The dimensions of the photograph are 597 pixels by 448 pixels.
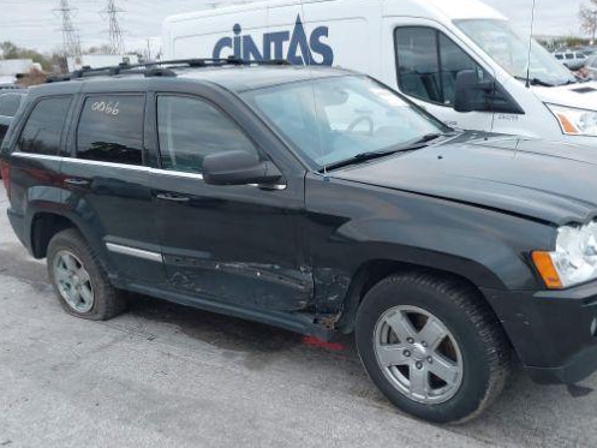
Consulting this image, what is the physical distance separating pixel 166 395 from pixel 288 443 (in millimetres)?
949

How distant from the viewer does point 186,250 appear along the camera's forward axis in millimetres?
4183

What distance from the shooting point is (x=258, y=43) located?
934 cm

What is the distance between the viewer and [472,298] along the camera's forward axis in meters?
3.09

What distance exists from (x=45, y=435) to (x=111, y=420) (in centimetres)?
34

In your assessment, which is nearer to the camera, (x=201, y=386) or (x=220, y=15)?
(x=201, y=386)

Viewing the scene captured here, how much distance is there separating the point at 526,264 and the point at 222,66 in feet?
9.96

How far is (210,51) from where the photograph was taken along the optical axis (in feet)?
33.4

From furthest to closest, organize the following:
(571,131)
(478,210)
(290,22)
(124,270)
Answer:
(290,22), (571,131), (124,270), (478,210)

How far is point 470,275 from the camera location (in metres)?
2.98

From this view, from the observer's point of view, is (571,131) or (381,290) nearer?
(381,290)

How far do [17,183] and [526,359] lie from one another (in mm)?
4164

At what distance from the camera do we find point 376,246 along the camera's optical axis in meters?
3.25

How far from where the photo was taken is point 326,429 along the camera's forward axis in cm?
342

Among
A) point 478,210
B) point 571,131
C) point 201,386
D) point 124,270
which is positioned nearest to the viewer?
point 478,210

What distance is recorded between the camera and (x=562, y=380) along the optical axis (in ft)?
9.56

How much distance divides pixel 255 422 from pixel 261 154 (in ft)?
4.73

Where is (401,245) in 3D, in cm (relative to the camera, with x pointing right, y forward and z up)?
(49, 314, -10)

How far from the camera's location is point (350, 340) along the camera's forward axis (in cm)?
448

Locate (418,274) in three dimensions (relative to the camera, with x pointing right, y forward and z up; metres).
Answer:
(0.58, 3.23, -0.24)

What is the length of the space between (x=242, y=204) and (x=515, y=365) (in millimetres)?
1827

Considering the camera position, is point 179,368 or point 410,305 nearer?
point 410,305

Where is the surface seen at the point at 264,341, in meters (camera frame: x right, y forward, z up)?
(-0.23, 4.56, -0.80)
